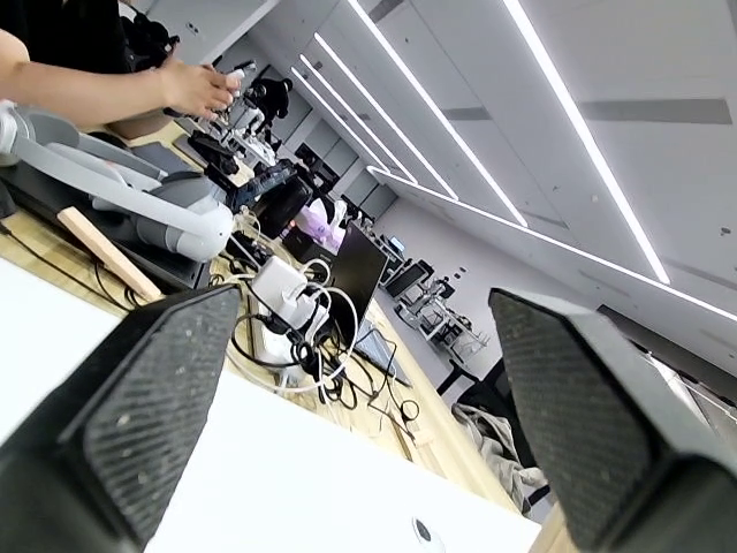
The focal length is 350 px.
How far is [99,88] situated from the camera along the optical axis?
518mm

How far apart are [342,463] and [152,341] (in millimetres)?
439

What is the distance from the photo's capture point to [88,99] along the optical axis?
50.9cm

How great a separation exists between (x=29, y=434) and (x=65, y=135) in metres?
0.600

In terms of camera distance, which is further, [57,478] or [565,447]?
[565,447]

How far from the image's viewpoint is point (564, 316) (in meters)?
0.070

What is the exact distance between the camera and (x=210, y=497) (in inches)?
11.11

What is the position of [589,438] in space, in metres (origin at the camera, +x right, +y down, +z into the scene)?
(0.038, 0.026, 0.060)

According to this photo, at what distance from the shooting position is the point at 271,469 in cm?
35.1

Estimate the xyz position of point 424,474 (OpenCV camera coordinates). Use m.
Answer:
(0.098, 0.316, 0.585)

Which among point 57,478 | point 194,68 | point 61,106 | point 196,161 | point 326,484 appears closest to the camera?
point 57,478

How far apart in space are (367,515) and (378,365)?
495 mm

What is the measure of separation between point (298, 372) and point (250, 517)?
23.5 cm

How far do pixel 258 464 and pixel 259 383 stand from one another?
13.2 cm

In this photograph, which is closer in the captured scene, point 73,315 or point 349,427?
point 73,315

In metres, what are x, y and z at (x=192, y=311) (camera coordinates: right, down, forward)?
(-0.036, 0.006, 0.074)

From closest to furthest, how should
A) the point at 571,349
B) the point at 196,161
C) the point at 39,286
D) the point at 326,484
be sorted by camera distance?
the point at 571,349
the point at 39,286
the point at 326,484
the point at 196,161

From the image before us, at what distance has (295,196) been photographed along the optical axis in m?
1.095

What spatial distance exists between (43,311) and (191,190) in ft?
0.780

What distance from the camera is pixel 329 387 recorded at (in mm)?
590

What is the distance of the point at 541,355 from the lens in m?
0.074

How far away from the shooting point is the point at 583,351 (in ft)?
0.205

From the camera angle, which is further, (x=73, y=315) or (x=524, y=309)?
(x=73, y=315)
